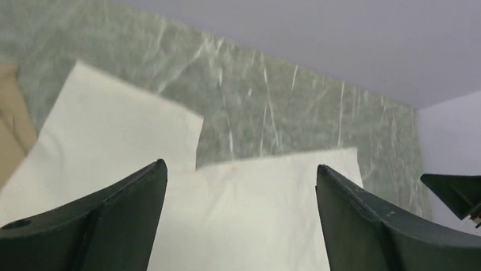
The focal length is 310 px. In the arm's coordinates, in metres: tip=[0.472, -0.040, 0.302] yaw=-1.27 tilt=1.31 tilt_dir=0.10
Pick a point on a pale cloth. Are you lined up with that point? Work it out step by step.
Pale cloth: pixel (106, 129)
Spot straight below the gripper: (106, 216)
Offset right in the picture ≈ -0.018 m
Offset up in the picture ≈ 0.105 m
Picture right, in the arm's axes = (cos(yaw), sin(yaw)) = (cos(-1.27), sin(-1.27)) = (0.296, -0.955)
Picture up, in the arm's axes = (-sin(yaw), cos(yaw)) = (0.955, 0.296)
Move = offset right × picture right + offset up × picture up = -0.018 × (0.296, -0.955) + 0.105 × (0.955, 0.296) = (0.095, 0.048) m
New position = tip + move = (0.472, -0.040) + (0.095, 0.048) = (0.567, 0.008) m
Length of the move = √(0.095² + 0.048²) = 0.106 m
Lined up (within 0.02 m)? 0.106 ≥ 0.02, so no
